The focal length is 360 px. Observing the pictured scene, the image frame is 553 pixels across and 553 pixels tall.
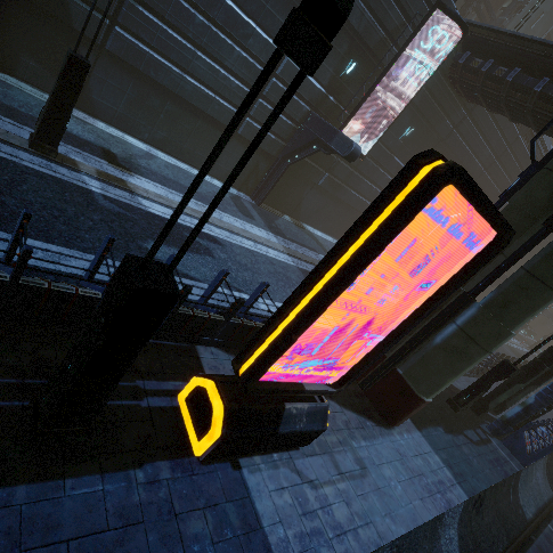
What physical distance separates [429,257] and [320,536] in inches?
1104

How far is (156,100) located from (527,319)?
13.7 metres

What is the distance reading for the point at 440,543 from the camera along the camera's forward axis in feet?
27.7

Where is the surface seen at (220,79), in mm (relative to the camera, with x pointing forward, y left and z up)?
(14113, 2245, 7753)

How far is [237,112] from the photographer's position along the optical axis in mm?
2674

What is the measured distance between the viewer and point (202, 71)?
1360 centimetres

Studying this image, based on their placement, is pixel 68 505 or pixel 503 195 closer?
pixel 68 505

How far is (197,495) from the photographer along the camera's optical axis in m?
4.74

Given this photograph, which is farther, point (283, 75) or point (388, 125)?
point (388, 125)

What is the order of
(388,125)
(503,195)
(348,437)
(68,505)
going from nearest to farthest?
(68,505)
(348,437)
(503,195)
(388,125)

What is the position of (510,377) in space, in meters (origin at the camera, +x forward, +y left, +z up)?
(14.32, -8.53, -3.72)

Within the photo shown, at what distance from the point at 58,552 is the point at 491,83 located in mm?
21452

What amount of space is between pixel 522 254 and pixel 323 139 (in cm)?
994

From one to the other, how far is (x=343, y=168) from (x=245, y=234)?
9.16 m

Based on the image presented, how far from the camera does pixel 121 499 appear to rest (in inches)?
160

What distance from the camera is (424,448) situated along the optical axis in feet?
32.6

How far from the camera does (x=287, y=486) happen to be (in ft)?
19.3

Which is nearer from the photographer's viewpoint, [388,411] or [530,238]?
[530,238]

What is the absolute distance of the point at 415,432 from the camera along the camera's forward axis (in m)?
10.3

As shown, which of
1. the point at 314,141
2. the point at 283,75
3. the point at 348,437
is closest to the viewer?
the point at 348,437

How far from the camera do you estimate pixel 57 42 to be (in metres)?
11.1

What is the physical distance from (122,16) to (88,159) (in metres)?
5.18

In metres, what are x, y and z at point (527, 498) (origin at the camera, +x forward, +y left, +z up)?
(14.14, -8.99, -8.03)
